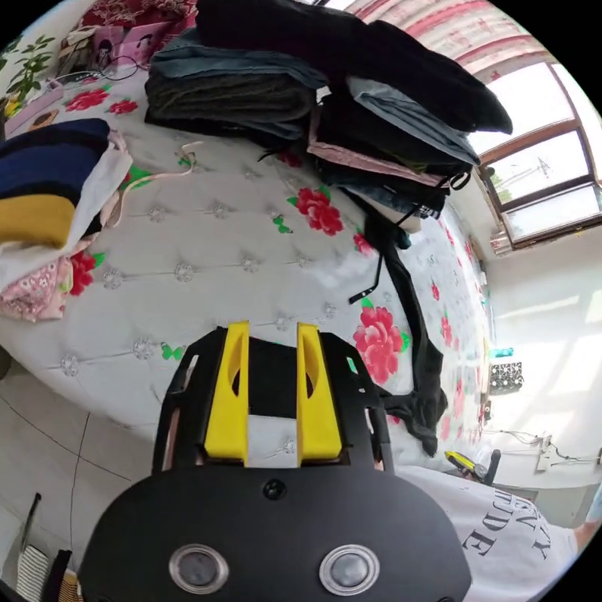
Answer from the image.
Out of the spot at (343, 142) and the spot at (435, 415), the one further from the camera is the spot at (435, 415).
Along the camera's viewing axis, the spot at (107, 188) is 8 in out.
The distance from the camera to the spot at (327, 462) is 2 in.
In this photo, of the spot at (346, 179) and the spot at (280, 439), the more distant one is the spot at (346, 179).
From the spot at (343, 142) to the spot at (346, 179) it is 4 in.
The spot at (387, 385) is at a depth of 20 in.
